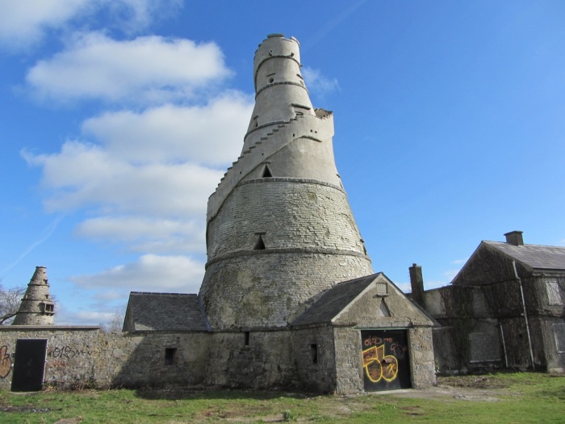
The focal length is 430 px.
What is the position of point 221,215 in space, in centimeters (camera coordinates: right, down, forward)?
(-298, 16, 2108)

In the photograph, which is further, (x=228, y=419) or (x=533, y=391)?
(x=533, y=391)

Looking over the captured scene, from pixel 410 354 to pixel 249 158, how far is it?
11.2 metres

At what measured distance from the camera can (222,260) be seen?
19484mm

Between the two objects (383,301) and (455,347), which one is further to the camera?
(455,347)

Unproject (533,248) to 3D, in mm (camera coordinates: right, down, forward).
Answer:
(14961, 2161, 25688)

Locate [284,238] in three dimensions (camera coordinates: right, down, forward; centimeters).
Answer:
(9, 114, 1853)

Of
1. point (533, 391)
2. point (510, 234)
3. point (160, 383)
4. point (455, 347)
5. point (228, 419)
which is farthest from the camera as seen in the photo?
point (510, 234)

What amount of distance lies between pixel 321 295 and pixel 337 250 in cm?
227

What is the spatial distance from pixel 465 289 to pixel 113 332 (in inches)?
714

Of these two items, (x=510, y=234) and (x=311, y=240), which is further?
(x=510, y=234)

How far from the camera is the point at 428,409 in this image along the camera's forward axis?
459 inches

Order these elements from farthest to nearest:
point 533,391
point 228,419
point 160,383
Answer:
1. point 160,383
2. point 533,391
3. point 228,419

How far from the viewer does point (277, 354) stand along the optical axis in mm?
16703

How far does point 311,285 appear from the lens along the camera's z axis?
58.2 ft

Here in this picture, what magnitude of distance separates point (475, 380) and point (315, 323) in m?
8.43

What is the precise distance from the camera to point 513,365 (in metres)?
22.4

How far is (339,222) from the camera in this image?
19.7 metres

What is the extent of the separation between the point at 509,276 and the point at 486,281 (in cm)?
174

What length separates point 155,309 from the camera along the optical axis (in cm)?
1938

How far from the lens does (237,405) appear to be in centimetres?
1295

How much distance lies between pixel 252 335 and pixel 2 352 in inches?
367

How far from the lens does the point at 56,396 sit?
15.0m
